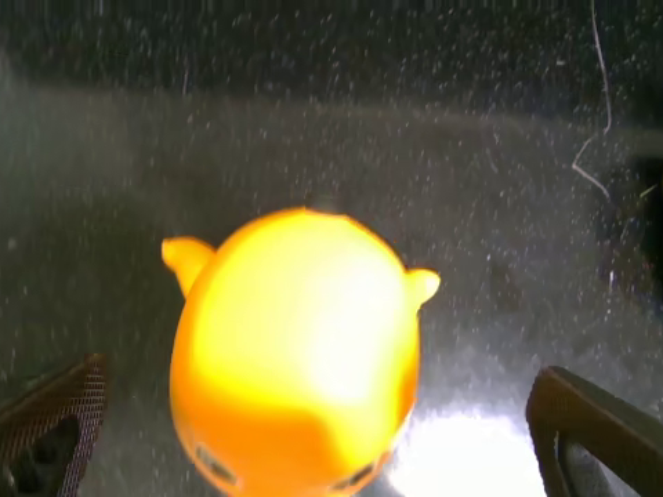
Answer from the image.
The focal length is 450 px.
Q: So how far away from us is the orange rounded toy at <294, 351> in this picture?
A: roughly 0.086 m
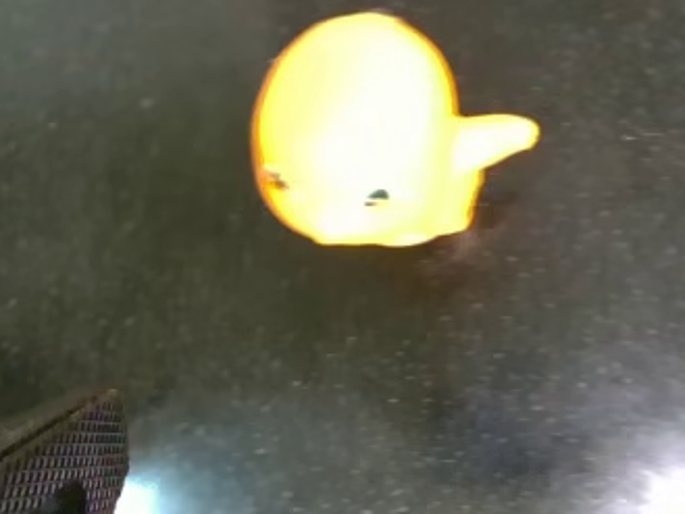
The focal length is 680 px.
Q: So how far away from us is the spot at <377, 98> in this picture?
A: roughly 0.184 m
